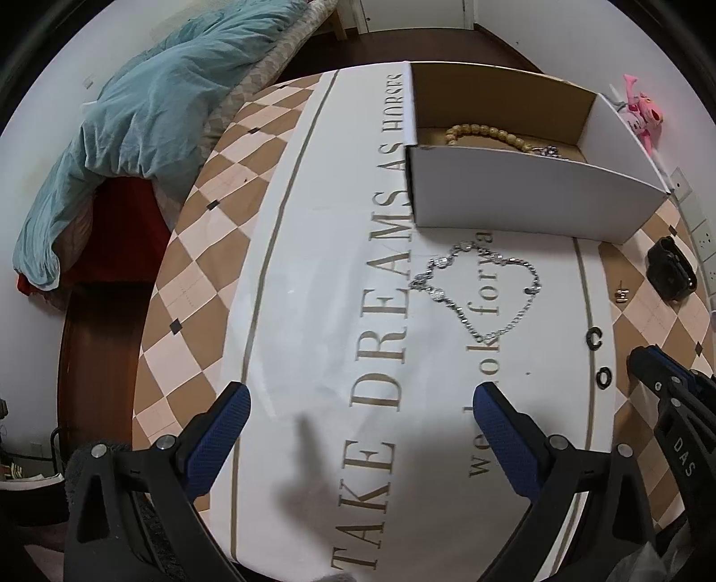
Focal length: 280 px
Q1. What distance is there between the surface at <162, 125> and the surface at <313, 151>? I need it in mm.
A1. About 224 mm

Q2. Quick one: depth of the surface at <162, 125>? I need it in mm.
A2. About 225 mm

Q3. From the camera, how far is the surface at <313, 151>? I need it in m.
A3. About 0.23 m

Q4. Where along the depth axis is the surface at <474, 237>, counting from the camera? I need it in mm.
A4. About 167 mm

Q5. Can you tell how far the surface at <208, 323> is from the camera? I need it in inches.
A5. About 7 in

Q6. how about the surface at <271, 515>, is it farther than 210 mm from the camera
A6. No

